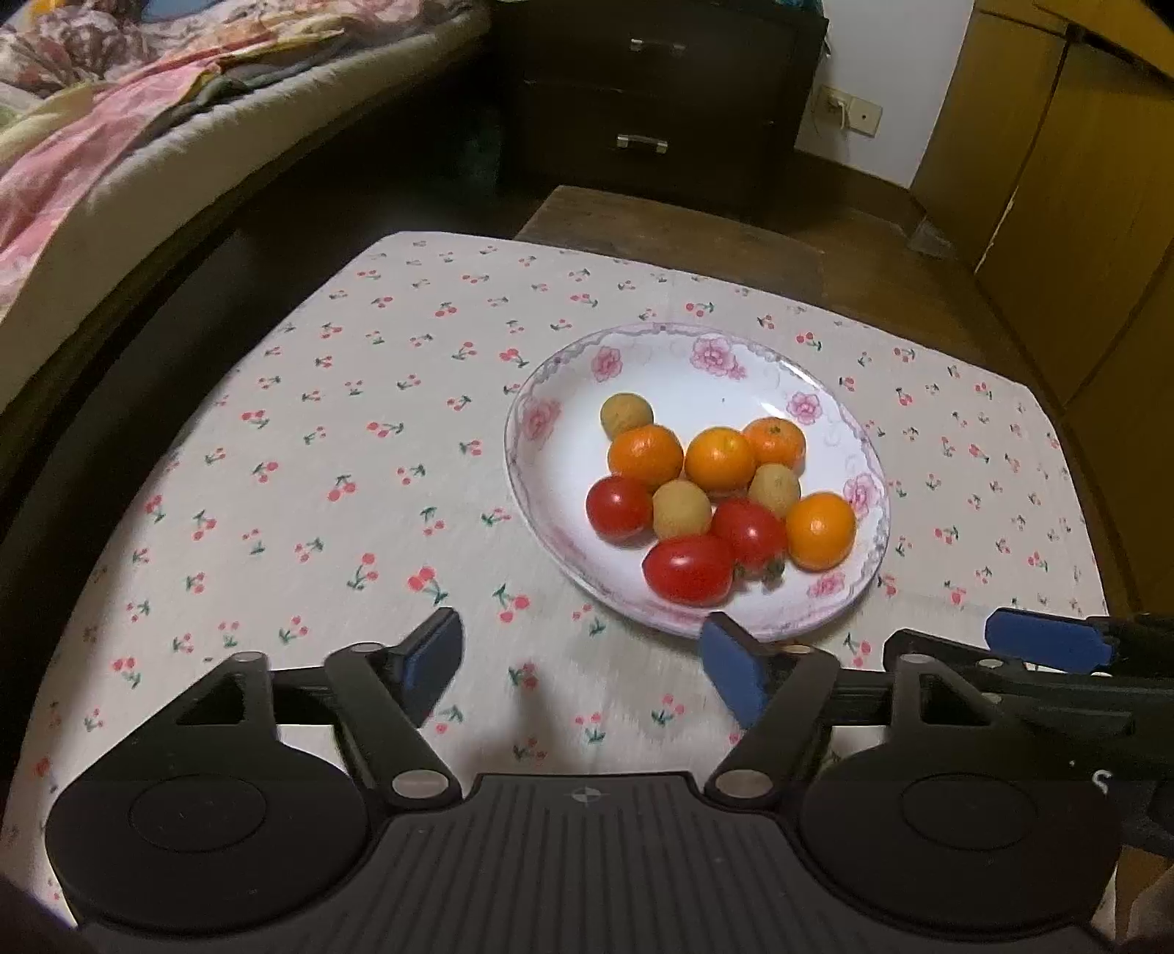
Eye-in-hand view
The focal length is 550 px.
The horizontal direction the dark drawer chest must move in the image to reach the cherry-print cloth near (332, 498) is left.
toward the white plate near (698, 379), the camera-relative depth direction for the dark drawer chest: closer
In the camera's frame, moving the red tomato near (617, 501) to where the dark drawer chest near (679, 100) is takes 16 centimetres right, 70 centimetres up and 55 centimetres forward.
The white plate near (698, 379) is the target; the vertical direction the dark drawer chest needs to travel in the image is down.
